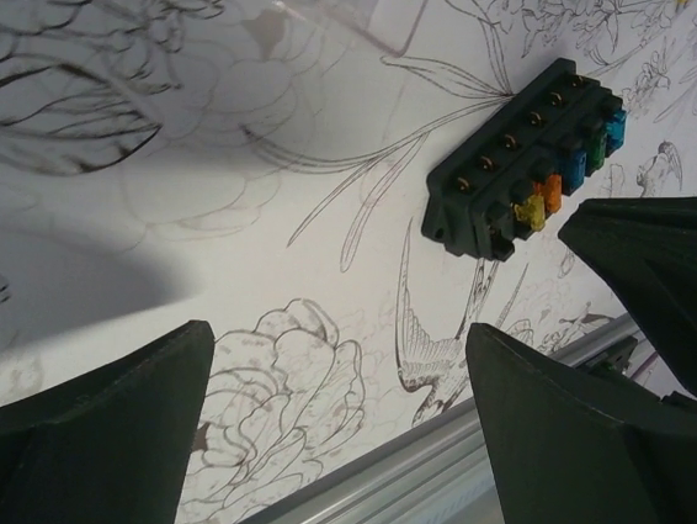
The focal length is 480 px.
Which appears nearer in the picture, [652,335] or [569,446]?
[569,446]

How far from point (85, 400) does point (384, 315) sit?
16.6cm

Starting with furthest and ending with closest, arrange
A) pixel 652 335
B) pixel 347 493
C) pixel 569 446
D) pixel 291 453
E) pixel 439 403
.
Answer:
pixel 439 403
pixel 347 493
pixel 291 453
pixel 652 335
pixel 569 446

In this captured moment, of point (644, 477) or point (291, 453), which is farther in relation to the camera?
point (291, 453)

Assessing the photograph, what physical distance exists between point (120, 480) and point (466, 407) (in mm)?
306

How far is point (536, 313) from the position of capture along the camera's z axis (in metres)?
0.358

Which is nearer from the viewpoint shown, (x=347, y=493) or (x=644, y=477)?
(x=644, y=477)

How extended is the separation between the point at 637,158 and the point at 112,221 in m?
0.347

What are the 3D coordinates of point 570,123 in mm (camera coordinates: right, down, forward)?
(97, -60, 213)

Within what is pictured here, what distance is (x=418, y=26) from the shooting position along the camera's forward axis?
169 mm

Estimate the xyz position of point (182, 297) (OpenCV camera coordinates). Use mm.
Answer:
(-55, 12, 159)

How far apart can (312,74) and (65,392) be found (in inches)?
4.43

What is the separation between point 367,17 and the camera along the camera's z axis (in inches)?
6.10

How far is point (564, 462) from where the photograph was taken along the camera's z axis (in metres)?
0.085

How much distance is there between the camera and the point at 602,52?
251mm

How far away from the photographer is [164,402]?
11.1 centimetres

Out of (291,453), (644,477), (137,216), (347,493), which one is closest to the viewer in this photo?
(644,477)

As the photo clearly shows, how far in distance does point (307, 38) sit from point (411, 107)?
2.14 inches

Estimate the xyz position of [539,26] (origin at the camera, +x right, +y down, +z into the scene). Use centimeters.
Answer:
(8.3, -10.2, 21.0)

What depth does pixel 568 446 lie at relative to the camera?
84mm

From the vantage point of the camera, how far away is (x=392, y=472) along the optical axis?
1.067 ft

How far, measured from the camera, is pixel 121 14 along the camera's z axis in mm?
113

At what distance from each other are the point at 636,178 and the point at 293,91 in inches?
12.17
